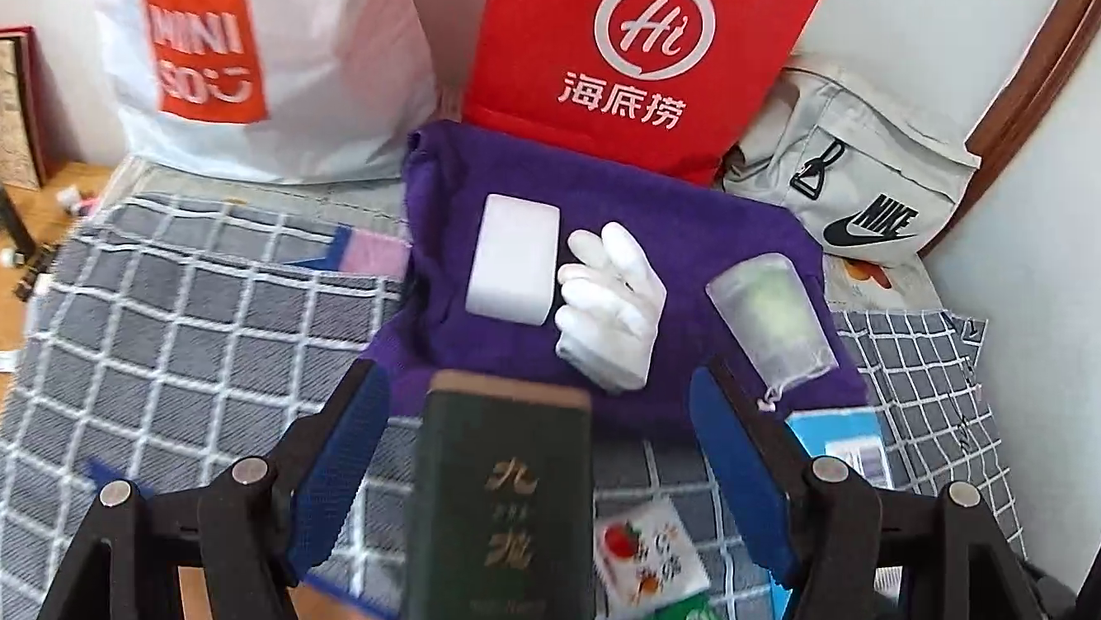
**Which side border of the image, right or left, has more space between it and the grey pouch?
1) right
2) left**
2

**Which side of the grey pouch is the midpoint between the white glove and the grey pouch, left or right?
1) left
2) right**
1

